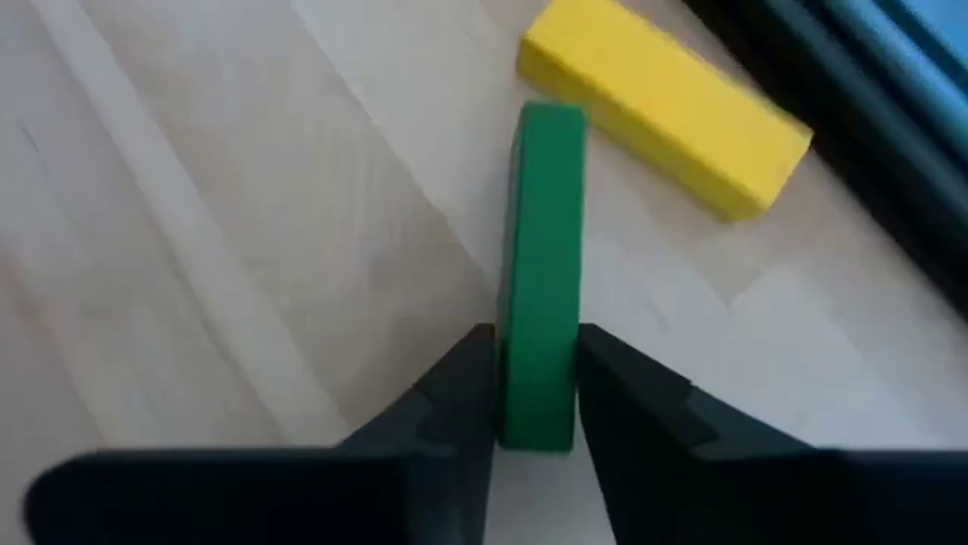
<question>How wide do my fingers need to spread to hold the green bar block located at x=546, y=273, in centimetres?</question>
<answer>1.6 centimetres.</answer>
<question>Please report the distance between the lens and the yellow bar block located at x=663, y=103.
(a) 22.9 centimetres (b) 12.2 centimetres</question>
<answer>(b)</answer>
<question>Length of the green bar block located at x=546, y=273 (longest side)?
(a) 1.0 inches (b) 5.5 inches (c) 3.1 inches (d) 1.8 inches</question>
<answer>(c)</answer>
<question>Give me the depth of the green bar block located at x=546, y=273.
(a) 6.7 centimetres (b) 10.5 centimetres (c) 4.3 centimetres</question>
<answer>(b)</answer>
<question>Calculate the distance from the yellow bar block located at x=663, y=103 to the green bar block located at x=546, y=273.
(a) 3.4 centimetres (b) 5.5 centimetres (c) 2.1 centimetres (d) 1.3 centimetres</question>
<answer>(b)</answer>
